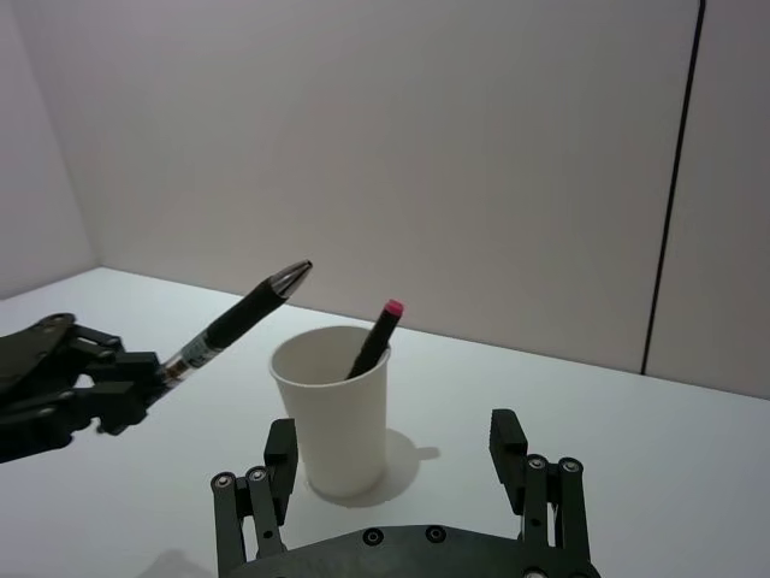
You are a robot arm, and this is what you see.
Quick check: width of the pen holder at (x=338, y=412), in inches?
about 2.8 in
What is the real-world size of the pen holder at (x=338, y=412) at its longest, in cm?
about 13.0 cm
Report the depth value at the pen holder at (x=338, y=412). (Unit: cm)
about 32.1 cm
